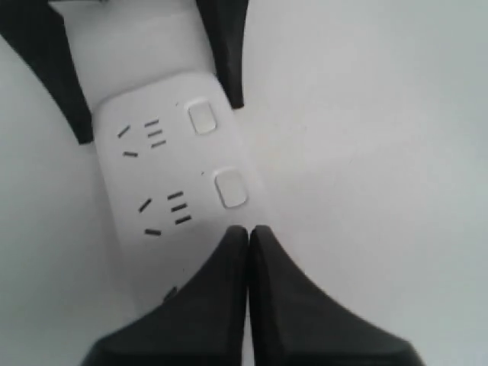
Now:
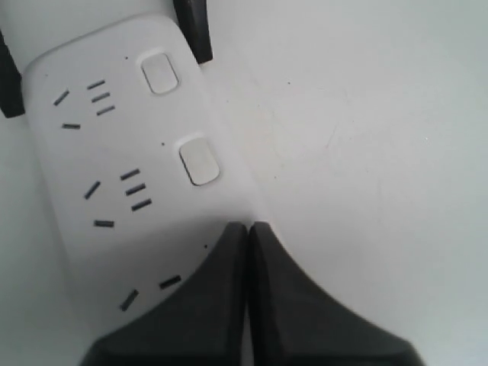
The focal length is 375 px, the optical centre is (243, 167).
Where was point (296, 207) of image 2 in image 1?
[309, 261]
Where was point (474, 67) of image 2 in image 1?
[447, 169]
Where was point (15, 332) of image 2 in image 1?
[95, 336]
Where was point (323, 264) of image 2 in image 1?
hidden
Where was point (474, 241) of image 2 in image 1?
[440, 300]
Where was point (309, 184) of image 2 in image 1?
[319, 245]
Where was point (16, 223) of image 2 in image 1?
[102, 254]
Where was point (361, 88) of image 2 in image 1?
[362, 177]
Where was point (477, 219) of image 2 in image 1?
[443, 284]
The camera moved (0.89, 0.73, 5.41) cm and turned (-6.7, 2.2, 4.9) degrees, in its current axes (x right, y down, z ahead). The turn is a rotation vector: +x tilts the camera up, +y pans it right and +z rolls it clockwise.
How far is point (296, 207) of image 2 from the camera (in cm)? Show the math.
Same point in image 1: (309, 261)
Lens distortion: small
With the camera's turn undone = (309, 261) rotated by (6.7, -2.2, -4.9) degrees = (299, 210)
Disparity in x = 299 - 296 = 3 px, too small to triangulate
Estimated depth ≈ 13.7 cm
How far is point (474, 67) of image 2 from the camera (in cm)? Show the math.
Same point in image 1: (447, 169)
Lens distortion: small
With the camera's turn undone = (447, 169) rotated by (6.7, -2.2, -4.9) degrees = (428, 109)
Disparity in x = 428 - 474 = -46 px
Pixels from centre = 428 - 243 = 185 px
Depth = (focal length × move right - pixels from centre × move ahead) / disparity = (375 × 0.89 - 185 × 5.41) / (-46) = (333.75 - 1000.85) / (-46) = -667.1 / (-46) = 14.5 cm
